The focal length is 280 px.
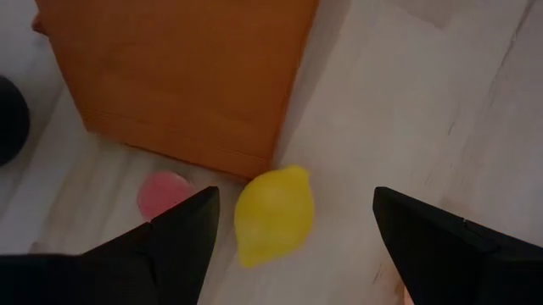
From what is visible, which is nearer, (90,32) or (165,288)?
(165,288)

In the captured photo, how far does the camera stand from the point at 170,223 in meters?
0.074

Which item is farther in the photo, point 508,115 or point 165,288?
point 508,115

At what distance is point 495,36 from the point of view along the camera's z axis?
7.32 inches

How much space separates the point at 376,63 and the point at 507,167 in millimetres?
115

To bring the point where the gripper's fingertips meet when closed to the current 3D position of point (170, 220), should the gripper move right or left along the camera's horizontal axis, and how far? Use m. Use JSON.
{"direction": "left", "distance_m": 0.038}

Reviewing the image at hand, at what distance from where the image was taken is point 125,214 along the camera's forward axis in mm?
171

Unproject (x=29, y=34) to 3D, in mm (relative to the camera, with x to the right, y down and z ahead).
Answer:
(-149, -74, 167)

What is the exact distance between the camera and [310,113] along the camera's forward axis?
0.581 feet

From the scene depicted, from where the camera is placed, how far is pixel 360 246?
0.589 ft

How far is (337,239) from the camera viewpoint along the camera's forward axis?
17.9 cm

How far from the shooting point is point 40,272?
0.034m

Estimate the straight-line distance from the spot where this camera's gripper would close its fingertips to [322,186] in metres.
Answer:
0.072

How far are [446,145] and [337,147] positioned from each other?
75 mm

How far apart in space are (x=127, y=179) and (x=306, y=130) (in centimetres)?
11.7

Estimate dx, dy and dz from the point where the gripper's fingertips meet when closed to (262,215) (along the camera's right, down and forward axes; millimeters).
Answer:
(-16, 11, 29)

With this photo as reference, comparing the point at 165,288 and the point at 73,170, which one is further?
the point at 73,170

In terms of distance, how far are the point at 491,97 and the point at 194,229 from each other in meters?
0.211

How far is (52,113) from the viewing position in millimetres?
168

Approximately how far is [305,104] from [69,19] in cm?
14.2

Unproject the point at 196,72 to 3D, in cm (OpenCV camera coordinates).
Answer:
(-4.6, -5.0, 16.4)

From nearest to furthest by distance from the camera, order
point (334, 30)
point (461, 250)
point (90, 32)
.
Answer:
point (461, 250)
point (90, 32)
point (334, 30)

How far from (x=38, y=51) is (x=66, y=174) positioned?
0.077m

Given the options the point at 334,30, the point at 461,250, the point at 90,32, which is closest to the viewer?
the point at 461,250

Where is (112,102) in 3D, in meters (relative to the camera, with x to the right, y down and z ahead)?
(-0.092, -0.030, 0.155)

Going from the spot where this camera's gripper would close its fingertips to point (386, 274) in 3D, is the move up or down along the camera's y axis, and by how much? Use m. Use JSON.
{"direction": "down", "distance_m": 0.060}

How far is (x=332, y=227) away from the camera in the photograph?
17.8 cm
